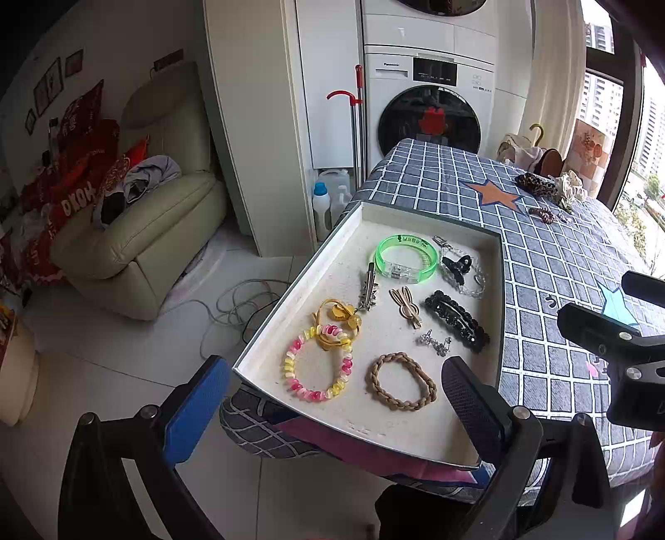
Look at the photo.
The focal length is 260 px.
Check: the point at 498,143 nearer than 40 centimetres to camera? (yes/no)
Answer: No
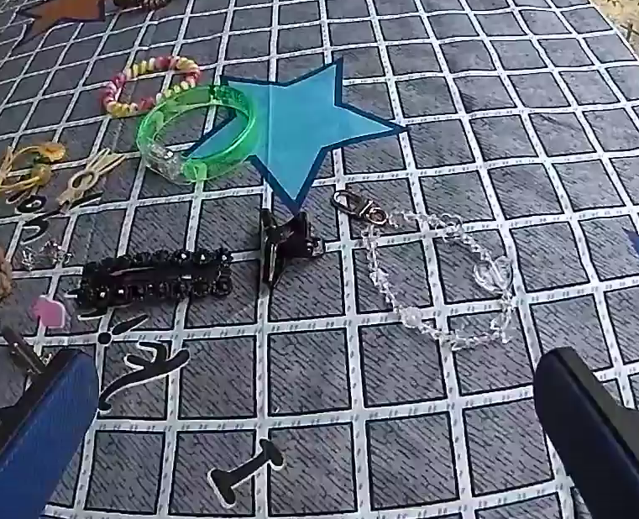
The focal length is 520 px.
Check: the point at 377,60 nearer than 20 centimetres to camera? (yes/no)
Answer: No
